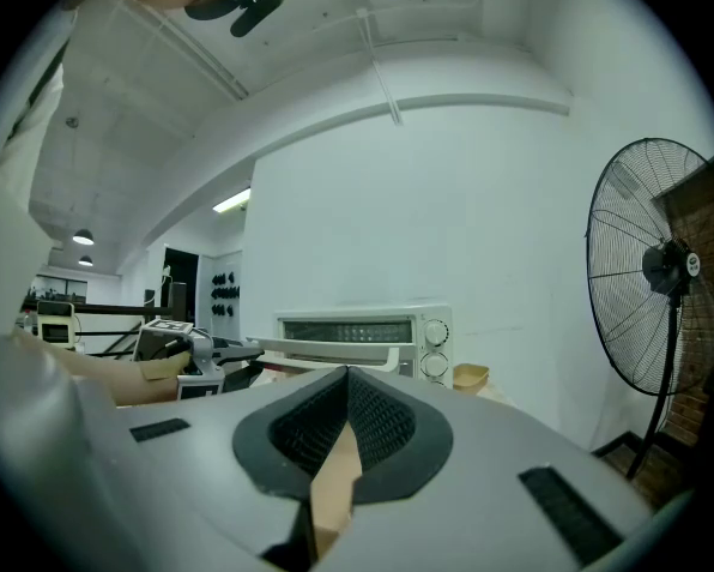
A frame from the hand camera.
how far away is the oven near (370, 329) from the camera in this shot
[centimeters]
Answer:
It's 37.3 centimeters away.
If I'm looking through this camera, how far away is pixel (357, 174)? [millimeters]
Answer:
Roughly 789 millimeters.
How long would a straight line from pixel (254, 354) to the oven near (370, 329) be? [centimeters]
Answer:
I'd say 22.5 centimeters.
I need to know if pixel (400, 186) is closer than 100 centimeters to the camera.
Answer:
yes
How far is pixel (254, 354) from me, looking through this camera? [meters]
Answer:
Approximately 0.255 meters.
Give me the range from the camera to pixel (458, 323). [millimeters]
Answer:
637 millimeters.
